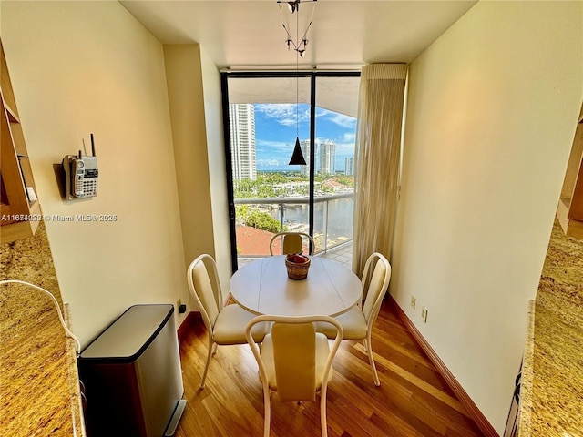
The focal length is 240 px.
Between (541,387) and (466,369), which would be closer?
(541,387)

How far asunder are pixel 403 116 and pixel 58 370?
2954mm

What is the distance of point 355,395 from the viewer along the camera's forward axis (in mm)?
1689

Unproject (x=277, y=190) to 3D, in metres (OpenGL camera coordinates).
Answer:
(-0.18, 0.35, -3.11)

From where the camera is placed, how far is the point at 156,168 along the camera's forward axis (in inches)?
74.6

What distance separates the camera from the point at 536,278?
1.12m

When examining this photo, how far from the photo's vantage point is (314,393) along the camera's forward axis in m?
1.24

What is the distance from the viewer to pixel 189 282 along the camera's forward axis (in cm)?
154

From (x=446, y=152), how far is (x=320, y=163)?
1399mm

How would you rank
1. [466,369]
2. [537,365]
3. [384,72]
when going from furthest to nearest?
1. [384,72]
2. [466,369]
3. [537,365]

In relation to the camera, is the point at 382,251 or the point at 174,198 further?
the point at 382,251

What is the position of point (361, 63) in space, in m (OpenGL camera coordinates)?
(0.69, 1.55, -2.42)

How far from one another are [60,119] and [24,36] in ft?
0.99

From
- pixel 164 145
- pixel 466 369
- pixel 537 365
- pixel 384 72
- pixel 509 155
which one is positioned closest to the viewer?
pixel 537 365

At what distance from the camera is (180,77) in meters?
2.04

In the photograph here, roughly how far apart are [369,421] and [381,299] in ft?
2.46

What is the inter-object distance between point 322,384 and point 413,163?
6.50 feet

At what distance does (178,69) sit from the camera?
6.65 ft

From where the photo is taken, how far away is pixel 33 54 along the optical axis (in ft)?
3.22

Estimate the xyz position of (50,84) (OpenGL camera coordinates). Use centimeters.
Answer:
(-105, 58, -106)

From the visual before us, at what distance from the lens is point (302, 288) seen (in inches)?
66.7

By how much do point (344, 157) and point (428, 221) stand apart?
1269 mm

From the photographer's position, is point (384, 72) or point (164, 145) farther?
point (384, 72)
